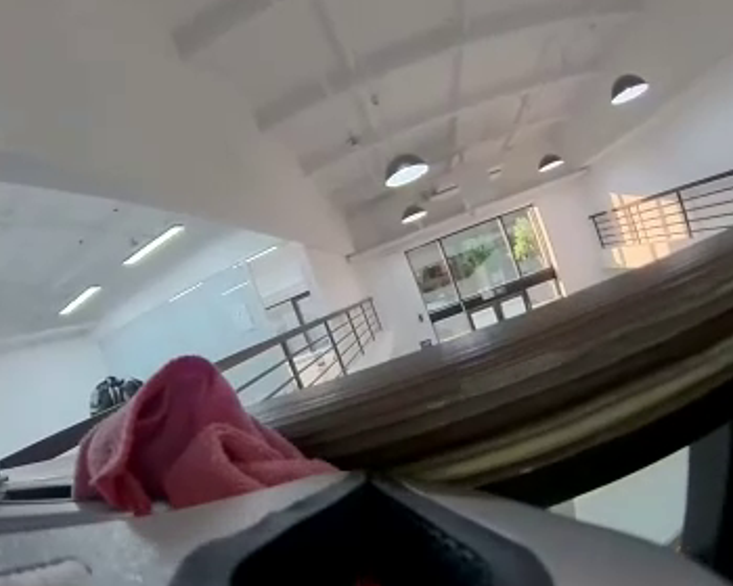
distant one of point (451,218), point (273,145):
point (451,218)
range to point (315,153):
4.87 meters
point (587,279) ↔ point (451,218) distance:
3.71 meters
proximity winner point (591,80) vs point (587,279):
point (591,80)
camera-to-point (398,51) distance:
3.30 meters
